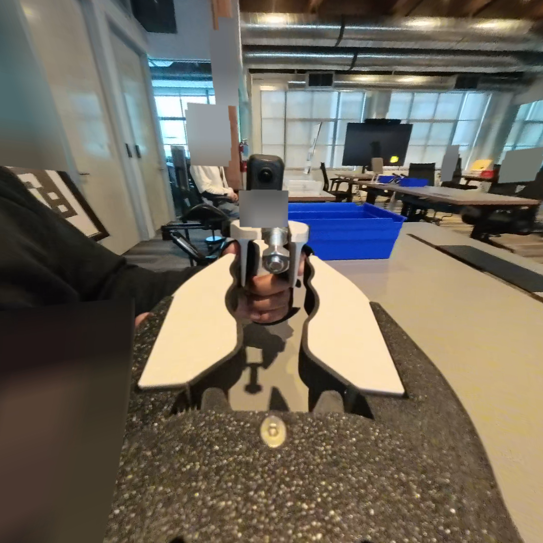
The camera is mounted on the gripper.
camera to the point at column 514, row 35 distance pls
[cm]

Around 368.0 cm.

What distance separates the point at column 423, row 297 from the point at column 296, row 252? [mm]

327 mm or so.

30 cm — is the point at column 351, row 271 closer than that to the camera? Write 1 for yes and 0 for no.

0

